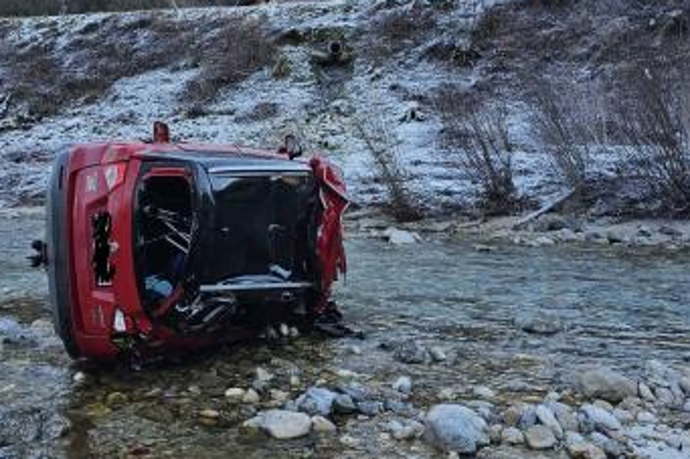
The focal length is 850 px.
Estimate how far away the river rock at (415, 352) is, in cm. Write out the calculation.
Edges: (393, 354), (431, 354)
True size ~ 29.0 cm
Size in the image = 431 - 393 = 38 px
Distance from the camera = focal length * true size / size in the image = 850 * 29.0 / 38 = 648.7 cm
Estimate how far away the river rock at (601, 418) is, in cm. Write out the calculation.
Edges: (580, 409), (622, 428)
True size ~ 26.8 cm
Size in the image = sqrt((622 - 580)**2 + (428 - 409)**2) = 46 px
Distance from the camera = focal length * true size / size in the image = 850 * 26.8 / 46 = 495.2 cm
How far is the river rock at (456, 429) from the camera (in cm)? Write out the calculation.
Edges: (424, 430), (488, 430)
True size ~ 36.2 cm
Size in the image = 488 - 424 = 64 px
Distance from the camera = focal length * true size / size in the image = 850 * 36.2 / 64 = 480.8 cm
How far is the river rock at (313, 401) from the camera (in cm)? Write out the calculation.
Edges: (295, 401), (334, 401)
True size ~ 24.7 cm
Size in the image = 334 - 295 = 39 px
Distance from the camera = focal length * true size / size in the image = 850 * 24.7 / 39 = 538.3 cm
